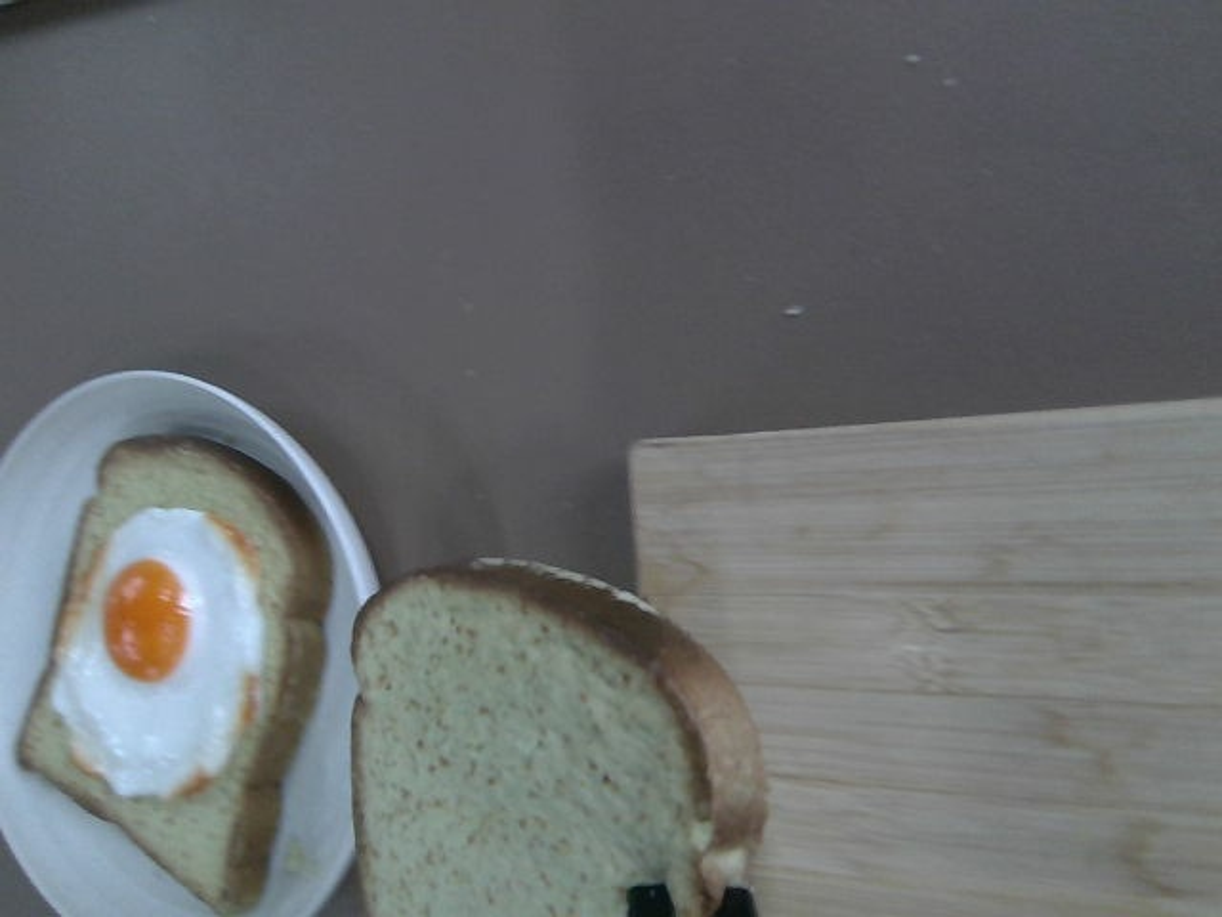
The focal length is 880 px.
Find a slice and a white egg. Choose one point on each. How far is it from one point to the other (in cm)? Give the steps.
Slice: pixel (558, 753), depth ≈ 15.4 cm
White egg: pixel (159, 734), depth ≈ 29.0 cm
Gap in the image plane ≈ 14.5 cm
Depth gap = 29.0 − 15.4 = 13.6 cm
Distance = √(gap in the image plane² + depth gap²) = √(14.5² + 13.6²) = 19.9 cm
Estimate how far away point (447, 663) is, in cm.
16.7
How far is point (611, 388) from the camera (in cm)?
25.9
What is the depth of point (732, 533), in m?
0.226
